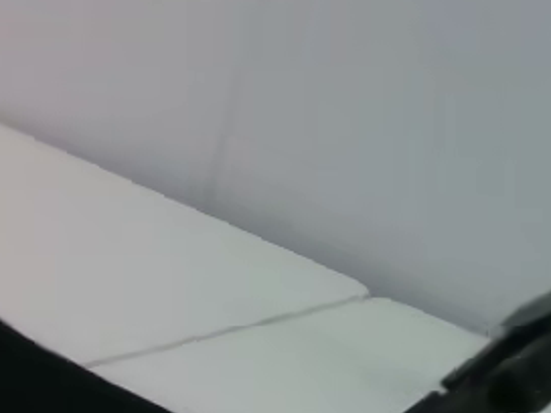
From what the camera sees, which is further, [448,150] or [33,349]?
[448,150]

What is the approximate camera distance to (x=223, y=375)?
2.153 ft

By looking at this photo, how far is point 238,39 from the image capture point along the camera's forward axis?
936 millimetres

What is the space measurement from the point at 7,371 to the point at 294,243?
0.38 metres

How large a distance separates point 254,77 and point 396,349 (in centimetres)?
25.8

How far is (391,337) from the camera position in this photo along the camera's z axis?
2.627ft

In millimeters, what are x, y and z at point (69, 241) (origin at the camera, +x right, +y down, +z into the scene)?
(-129, 23, 801)

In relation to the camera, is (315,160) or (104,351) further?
(315,160)

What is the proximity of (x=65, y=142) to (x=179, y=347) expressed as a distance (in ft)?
1.26

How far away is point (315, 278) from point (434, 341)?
0.11 m

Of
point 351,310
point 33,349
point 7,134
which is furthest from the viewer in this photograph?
point 7,134

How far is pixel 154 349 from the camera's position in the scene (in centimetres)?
66.6

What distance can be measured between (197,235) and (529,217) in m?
0.24

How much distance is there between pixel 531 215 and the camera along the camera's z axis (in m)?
0.84

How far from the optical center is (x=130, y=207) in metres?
0.92

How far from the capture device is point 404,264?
892 mm

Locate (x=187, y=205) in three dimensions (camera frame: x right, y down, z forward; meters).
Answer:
(-0.068, 0.000, 0.971)

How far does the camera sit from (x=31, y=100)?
3.385 feet

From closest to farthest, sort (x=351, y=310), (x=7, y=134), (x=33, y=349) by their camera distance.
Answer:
(x=33, y=349) → (x=351, y=310) → (x=7, y=134)

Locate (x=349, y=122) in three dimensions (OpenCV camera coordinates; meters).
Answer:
(0.053, -0.061, 0.901)

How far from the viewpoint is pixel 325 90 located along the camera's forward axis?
907mm

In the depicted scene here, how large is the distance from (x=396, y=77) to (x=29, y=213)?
10.51 inches

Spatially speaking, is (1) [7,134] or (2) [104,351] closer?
(2) [104,351]
